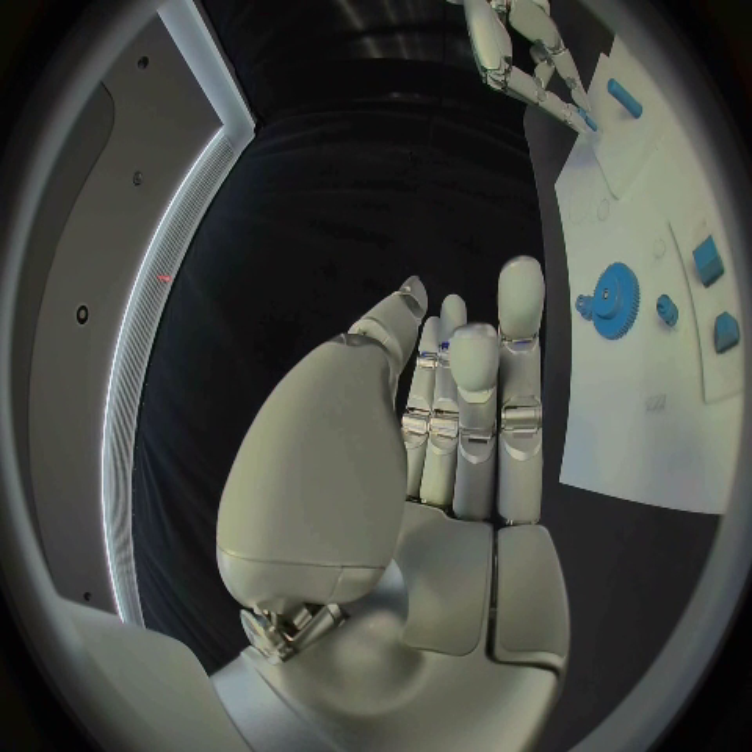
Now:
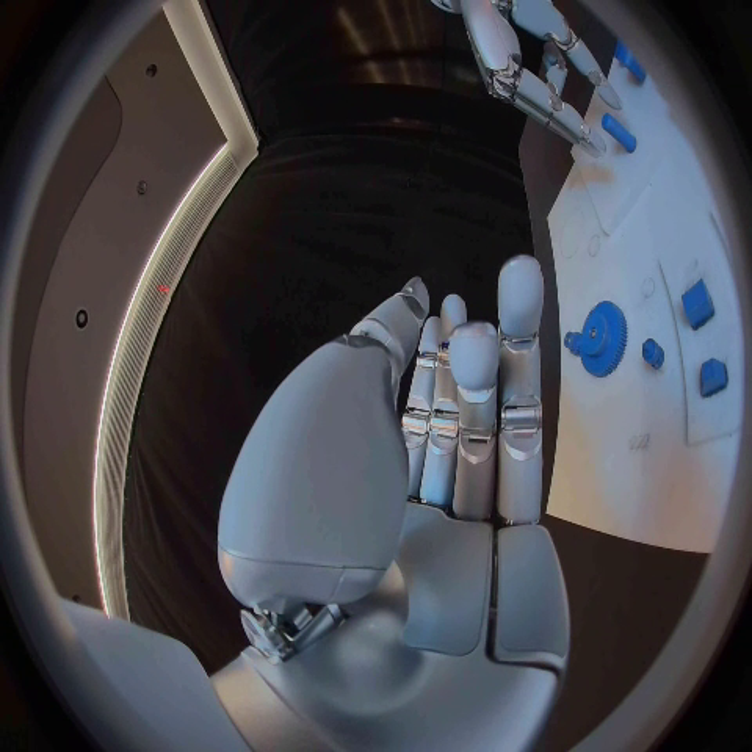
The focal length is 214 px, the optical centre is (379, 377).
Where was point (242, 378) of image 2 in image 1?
[245, 359]
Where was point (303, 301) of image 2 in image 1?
[305, 278]
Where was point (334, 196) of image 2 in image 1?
[334, 172]
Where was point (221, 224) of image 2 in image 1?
[220, 209]
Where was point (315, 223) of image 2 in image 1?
[316, 200]
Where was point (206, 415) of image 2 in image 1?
[210, 400]
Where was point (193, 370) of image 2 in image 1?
[196, 356]
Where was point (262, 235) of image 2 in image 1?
[262, 216]
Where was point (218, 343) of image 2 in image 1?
[221, 327]
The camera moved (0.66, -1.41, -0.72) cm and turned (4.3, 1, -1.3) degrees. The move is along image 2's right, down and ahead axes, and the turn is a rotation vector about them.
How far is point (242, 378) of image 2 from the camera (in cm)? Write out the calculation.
Match in image 1: (245, 359)
Lens distortion: too large to triangulate
Depth by eye ≈ 68.9 cm
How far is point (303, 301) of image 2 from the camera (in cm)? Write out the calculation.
Match in image 1: (305, 278)
Lens distortion: too large to triangulate
Depth by eye ≈ 71.4 cm
